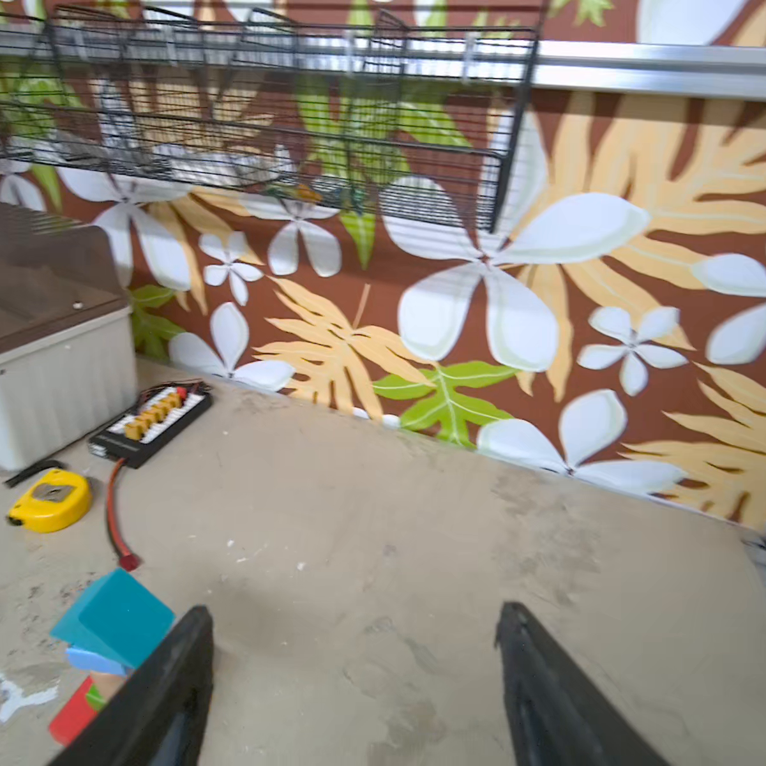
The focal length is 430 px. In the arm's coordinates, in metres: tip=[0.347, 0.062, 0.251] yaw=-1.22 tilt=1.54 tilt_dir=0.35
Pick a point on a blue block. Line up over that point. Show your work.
Blue block: pixel (119, 620)
Spot straight below the gripper: below the picture
Error right in the picture ≈ -0.112 m
Error up in the picture ≈ 0.084 m
Picture right, in the arm's axes = (cos(yaw), sin(yaw)) = (cos(-1.22), sin(-1.22)) = (0.344, -0.939)
Picture up, in the arm's axes = (-sin(yaw), cos(yaw)) = (0.939, 0.344)
Move = error right × picture right + error up × picture up = -0.112 × (0.344, -0.939) + 0.084 × (0.939, 0.344) = (0.040, 0.134) m
New position = tip + move = (0.347, 0.062) + (0.040, 0.134) = (0.387, 0.196) m
Length of the move = √(0.040² + 0.134²) = 0.140 m
Lined up to begin with (within 0.02 m)? 0.140 ≥ 0.02, so no
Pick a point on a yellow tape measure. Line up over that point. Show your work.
Yellow tape measure: pixel (51, 506)
Spot straight below the gripper: below the picture
Error right in the picture ≈ -0.265 m
Error up in the picture ≈ 0.243 m
Picture right, in the arm's axes = (cos(yaw), sin(yaw)) = (cos(-1.22), sin(-1.22)) = (0.344, -0.939)
Picture up, in the arm's axes = (-sin(yaw), cos(yaw)) = (0.939, 0.344)
Move = error right × picture right + error up × picture up = -0.265 × (0.344, -0.939) + 0.243 × (0.939, 0.344) = (0.137, 0.332) m
New position = tip + move = (0.347, 0.062) + (0.137, 0.332) = (0.484, 0.394) m
Length of the move = √(0.137² + 0.332²) = 0.359 m
Lined up to begin with (within 0.02 m)? 0.359 ≥ 0.02, so no
